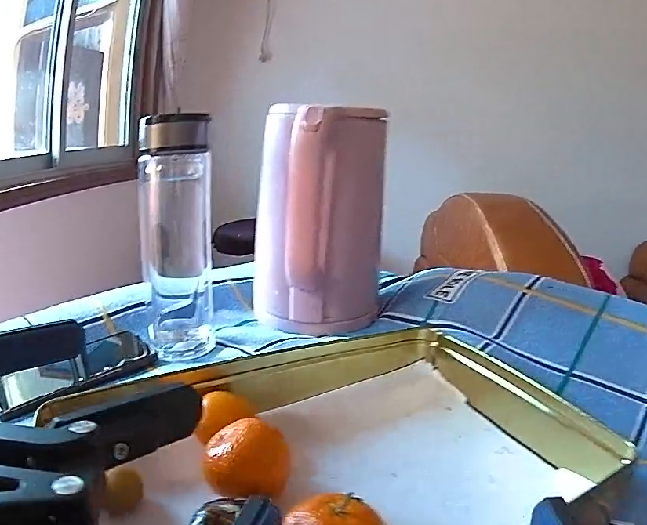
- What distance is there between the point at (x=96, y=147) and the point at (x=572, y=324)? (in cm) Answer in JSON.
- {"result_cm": 196.3}
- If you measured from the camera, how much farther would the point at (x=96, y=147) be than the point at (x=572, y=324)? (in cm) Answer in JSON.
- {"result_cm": 144.7}
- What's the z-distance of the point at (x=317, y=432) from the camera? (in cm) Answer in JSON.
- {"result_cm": 29.0}
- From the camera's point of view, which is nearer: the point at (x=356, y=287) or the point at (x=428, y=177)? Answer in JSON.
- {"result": "point at (x=356, y=287)"}
